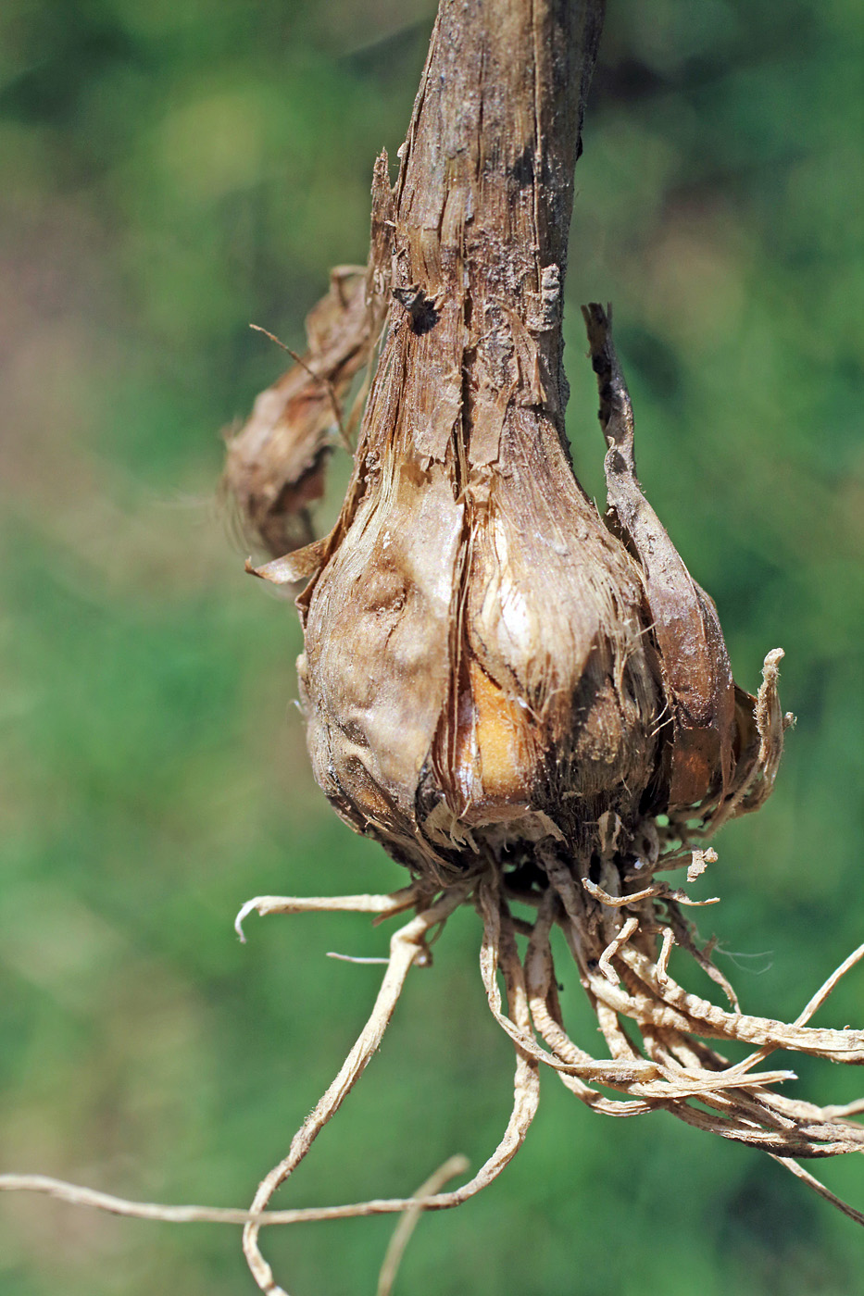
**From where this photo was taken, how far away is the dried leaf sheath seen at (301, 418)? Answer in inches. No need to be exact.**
5 inches

